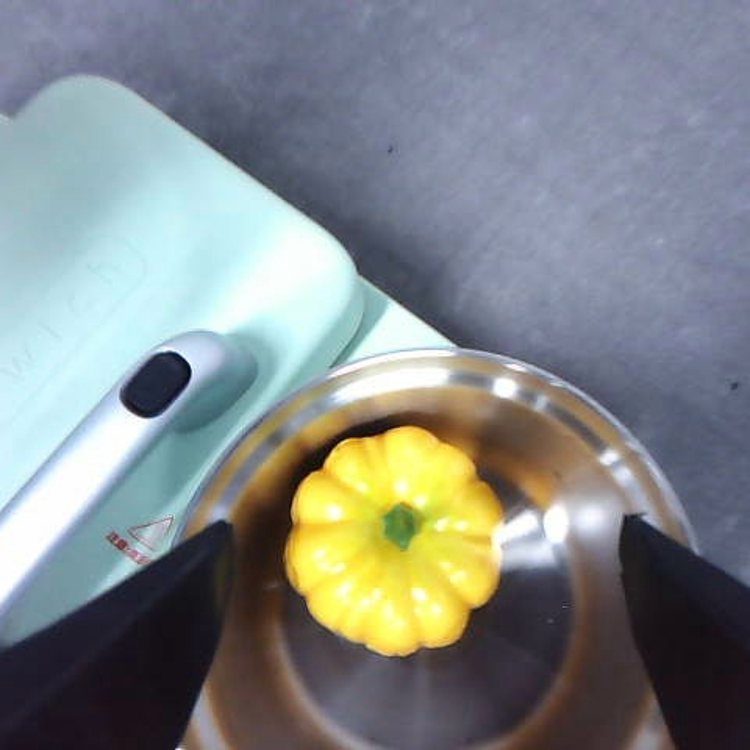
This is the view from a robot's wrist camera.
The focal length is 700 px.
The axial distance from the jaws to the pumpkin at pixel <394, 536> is 9.8cm.
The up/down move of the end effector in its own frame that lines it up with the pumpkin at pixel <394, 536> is 6.6cm down.
